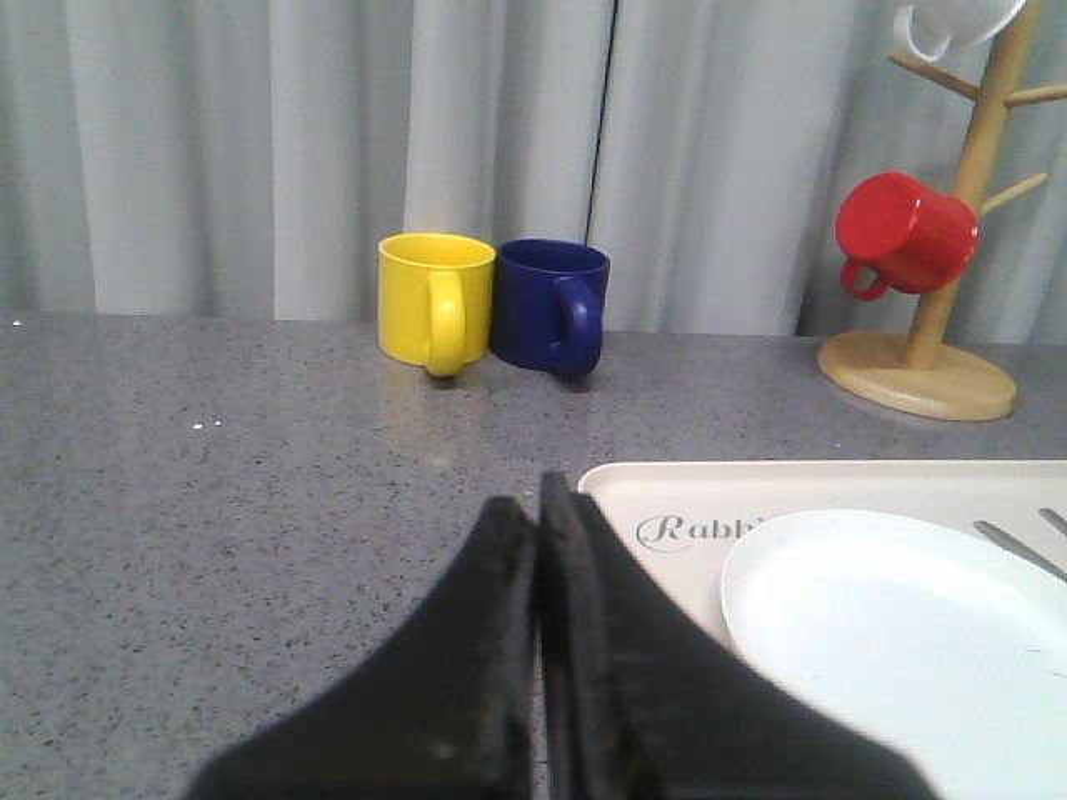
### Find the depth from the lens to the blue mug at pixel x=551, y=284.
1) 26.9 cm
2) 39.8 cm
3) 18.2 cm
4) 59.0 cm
4

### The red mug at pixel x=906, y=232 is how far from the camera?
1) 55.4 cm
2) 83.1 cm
1

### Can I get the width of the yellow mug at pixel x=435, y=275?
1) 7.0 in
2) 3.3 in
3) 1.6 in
2

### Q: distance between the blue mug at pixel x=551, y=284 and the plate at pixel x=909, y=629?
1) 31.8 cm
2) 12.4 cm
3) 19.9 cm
1

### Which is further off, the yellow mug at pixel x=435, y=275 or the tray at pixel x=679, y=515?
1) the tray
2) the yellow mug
2

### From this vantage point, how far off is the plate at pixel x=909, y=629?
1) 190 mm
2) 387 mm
2

